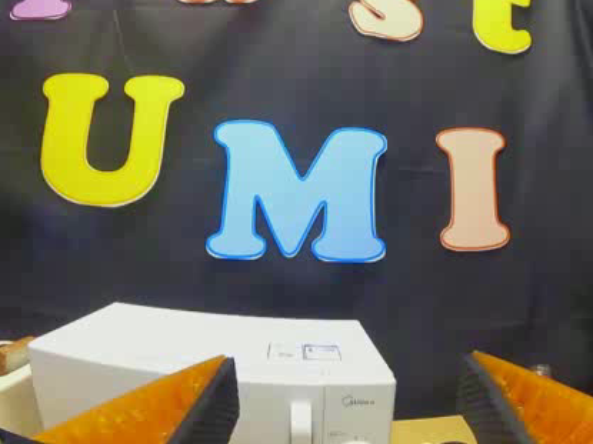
### Give me the depth of the white microwave at pixel (255, 409). I need it in millimeters. Roughly is fine. Leave out the unit.
422

### Of the spot at pixel (210, 153) and the spot at pixel (262, 407), is the latter farther from the camera?
No.

### How far away does the spot at pixel (263, 54) sit from the point where this was shot (millimeters)? Roughly is fine. Leave out the unit.
949

### Length of the straight line joining the white microwave at pixel (255, 409) and the spot at pixel (295, 297) (millimeters)? Roughly is fine. Leave out the unit.
485

### Need the farther of the spot at pixel (295, 297) and the spot at pixel (112, 330) from the camera.
spot at pixel (295, 297)

### Compute the depth of the spot at pixel (516, 96) in camera coordinates. I need it in millimeters. Roughly is fine. Leave out the unit.
949

